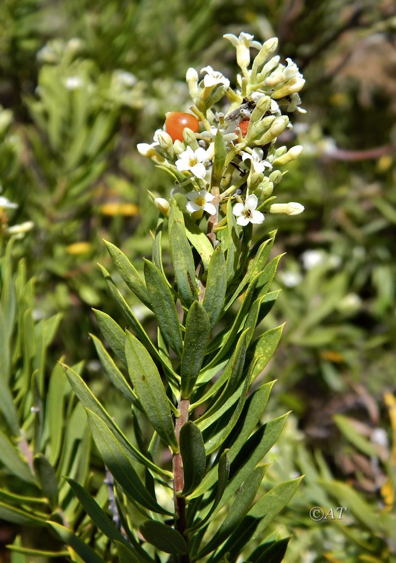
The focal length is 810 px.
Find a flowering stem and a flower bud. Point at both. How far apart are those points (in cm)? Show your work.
Flowering stem: at (180, 477), depth ≈ 17.6 cm
Flower bud: at (287, 208), depth ≈ 18.5 cm
Offset in the image plane ≈ 6.4 cm
Depth offset = 18.5 - 17.6 = 0.9 cm
Total distance = √(offset in the image plane² + depth offset²) = √(6.4² + 0.9²) = 6.5 cm
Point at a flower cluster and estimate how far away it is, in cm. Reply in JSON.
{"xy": [232, 137], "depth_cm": 17.7}
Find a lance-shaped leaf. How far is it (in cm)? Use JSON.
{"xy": [150, 390], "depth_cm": 16.5}
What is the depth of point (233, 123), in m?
0.182
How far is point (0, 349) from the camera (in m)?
0.198
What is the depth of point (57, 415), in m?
0.204
